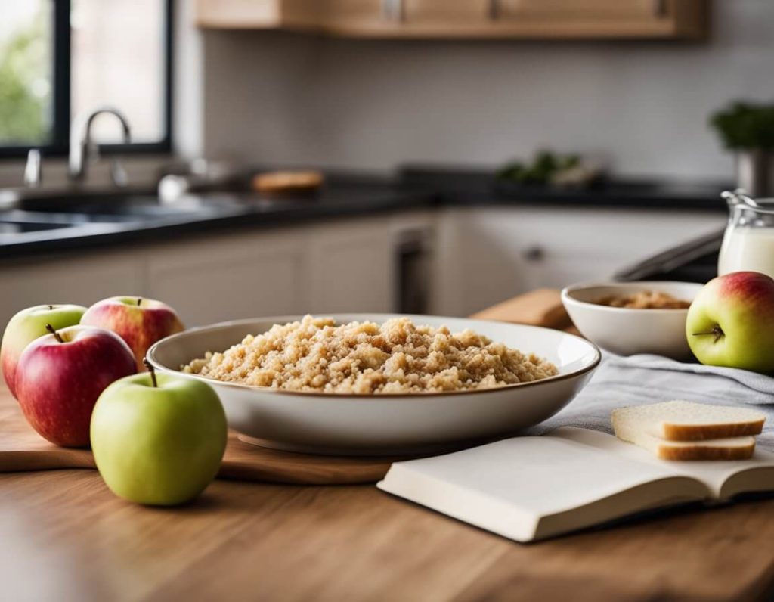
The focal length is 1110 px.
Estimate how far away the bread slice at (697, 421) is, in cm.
97.0
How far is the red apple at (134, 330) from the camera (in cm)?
119.7
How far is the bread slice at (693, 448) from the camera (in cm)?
93.6
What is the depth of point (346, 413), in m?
0.956
